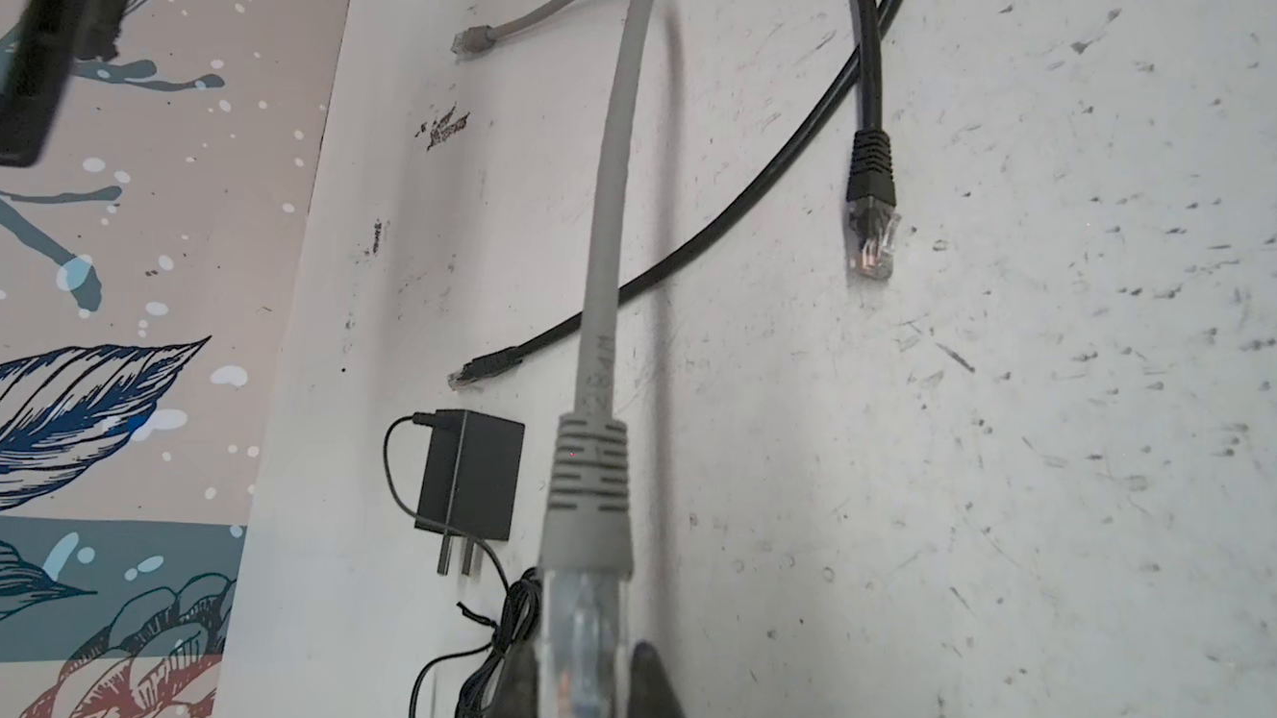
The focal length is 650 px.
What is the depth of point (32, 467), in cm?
45.5
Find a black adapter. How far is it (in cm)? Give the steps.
Pixel: (470, 469)
Endpoints: (420, 492), (514, 489)
Apparent size = sqrt((514 - 420)^2 + (492 - 489)^2) = 94 px
True size: about 4.0 cm
Distance = focal length * true size / apparent size = 650 * 4.0 / 94 = 27.7 cm
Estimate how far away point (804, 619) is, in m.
0.186
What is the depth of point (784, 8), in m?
0.258
